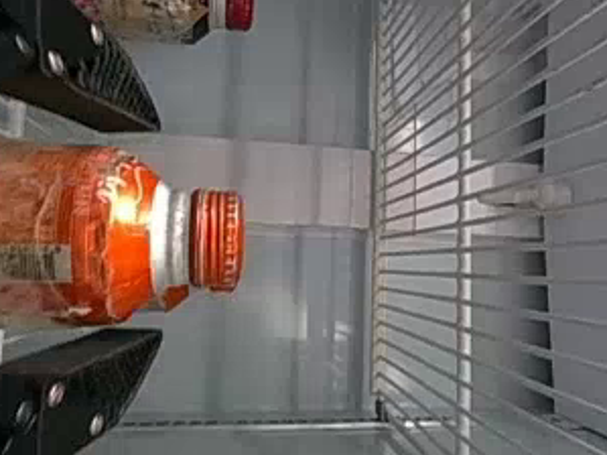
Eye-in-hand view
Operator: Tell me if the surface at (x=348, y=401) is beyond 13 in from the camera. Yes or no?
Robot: Yes.
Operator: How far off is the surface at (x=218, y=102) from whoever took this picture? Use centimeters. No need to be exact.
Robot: From where the picture was taken, the surface at (x=218, y=102) is about 45 cm away.
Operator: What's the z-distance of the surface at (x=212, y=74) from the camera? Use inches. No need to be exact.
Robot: The z-distance from the camera to the surface at (x=212, y=74) is 18 in.
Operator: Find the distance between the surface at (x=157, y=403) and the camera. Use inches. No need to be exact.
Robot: Relative to the camera, the surface at (x=157, y=403) sits at a depth of 17 in.
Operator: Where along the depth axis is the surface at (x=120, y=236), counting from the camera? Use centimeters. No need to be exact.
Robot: The z-distance from the camera to the surface at (x=120, y=236) is 14 cm.
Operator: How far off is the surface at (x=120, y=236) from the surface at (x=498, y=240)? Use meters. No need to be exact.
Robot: The surface at (x=498, y=240) and the surface at (x=120, y=236) sit about 0.44 m from each other.
